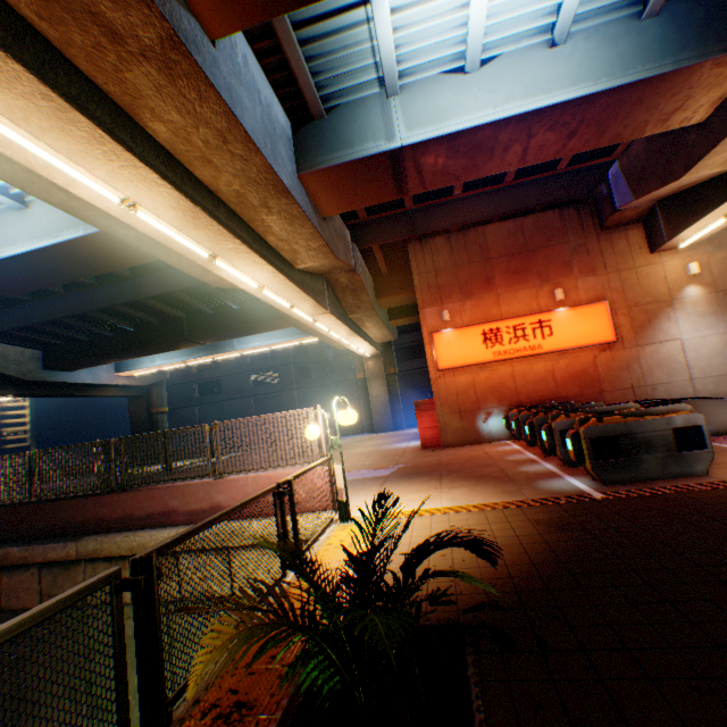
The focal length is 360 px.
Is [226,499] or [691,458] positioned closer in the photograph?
[691,458]

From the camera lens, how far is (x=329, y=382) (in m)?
42.9

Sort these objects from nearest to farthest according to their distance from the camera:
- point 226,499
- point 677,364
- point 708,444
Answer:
point 708,444 → point 226,499 → point 677,364

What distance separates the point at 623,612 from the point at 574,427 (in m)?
4.62

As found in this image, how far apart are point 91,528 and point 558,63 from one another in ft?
48.0

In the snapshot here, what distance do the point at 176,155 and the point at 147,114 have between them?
34.7 inches

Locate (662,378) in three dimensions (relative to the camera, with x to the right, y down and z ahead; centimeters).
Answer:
(1105, 57, 1342)

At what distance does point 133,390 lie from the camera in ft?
105

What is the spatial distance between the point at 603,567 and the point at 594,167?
16313 mm

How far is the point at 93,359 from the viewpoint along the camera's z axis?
23.2m

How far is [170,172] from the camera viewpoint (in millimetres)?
6219

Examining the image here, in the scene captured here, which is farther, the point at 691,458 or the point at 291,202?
the point at 291,202

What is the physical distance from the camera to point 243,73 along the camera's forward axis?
6.37m

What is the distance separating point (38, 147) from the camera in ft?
16.4

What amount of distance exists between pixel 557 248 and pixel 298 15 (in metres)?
12.1

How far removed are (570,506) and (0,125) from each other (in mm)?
9443

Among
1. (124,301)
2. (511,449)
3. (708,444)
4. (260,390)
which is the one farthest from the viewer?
(260,390)

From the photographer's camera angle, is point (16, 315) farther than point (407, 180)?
Yes

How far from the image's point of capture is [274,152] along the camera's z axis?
726cm

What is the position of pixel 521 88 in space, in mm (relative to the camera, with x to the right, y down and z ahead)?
(3384, -5882, 7762)

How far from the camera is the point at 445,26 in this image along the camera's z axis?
7.29 m

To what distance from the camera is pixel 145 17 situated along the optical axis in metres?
4.23

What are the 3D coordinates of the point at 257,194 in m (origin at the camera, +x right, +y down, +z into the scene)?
(-2.27, -3.61, 7.77)
